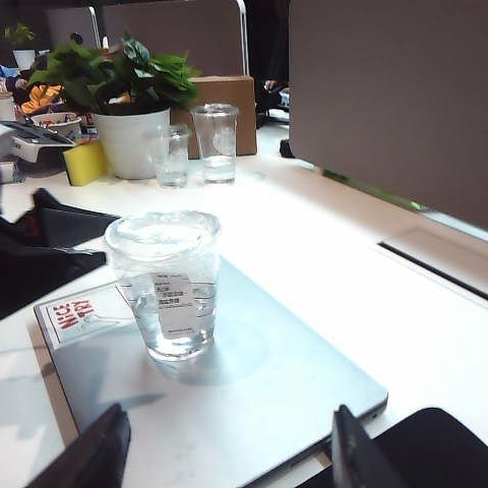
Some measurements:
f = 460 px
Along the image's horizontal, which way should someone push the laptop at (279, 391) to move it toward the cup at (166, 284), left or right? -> Left.
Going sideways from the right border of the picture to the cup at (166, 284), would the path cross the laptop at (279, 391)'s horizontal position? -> Yes.
